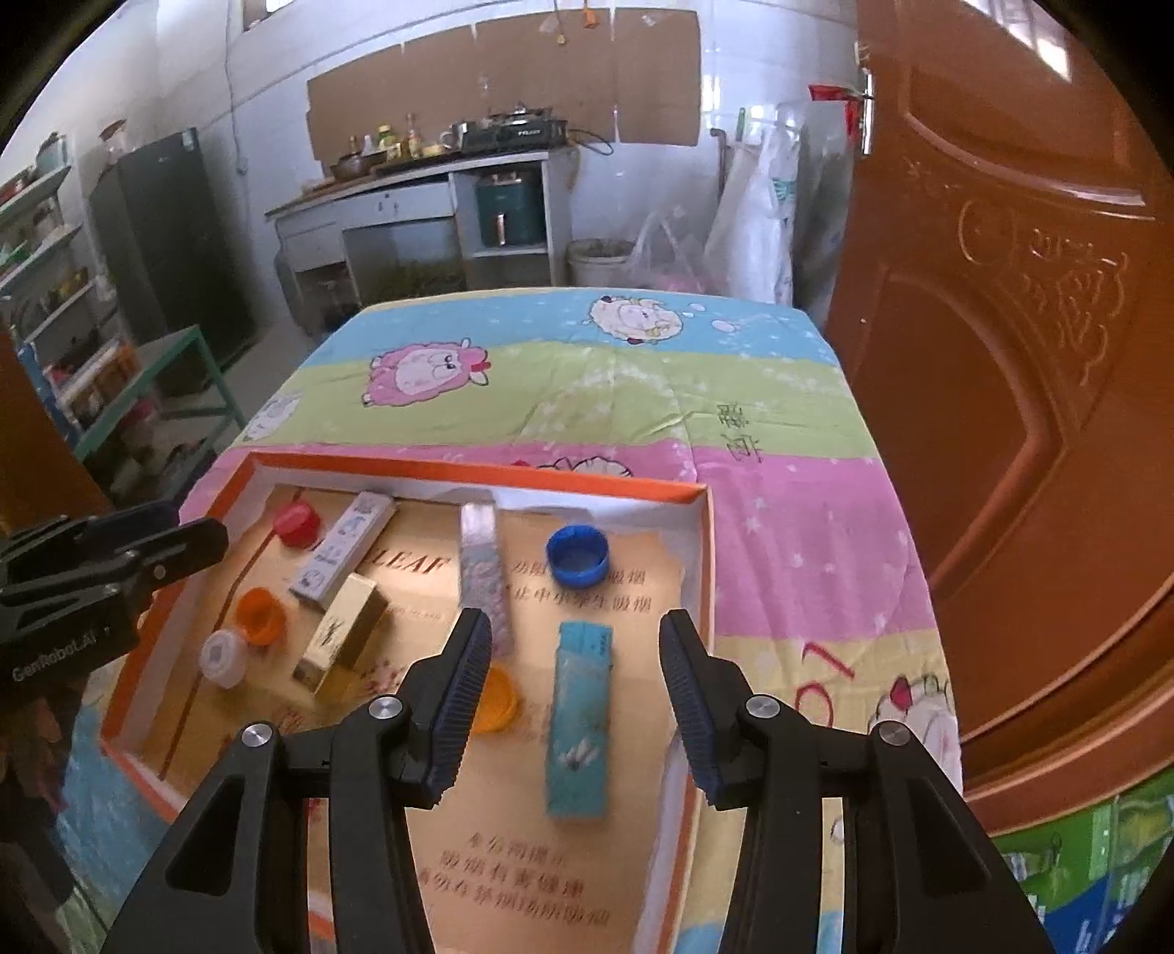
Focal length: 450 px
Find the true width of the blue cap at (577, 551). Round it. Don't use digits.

Three centimetres.

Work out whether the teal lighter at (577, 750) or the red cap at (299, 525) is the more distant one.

The red cap.

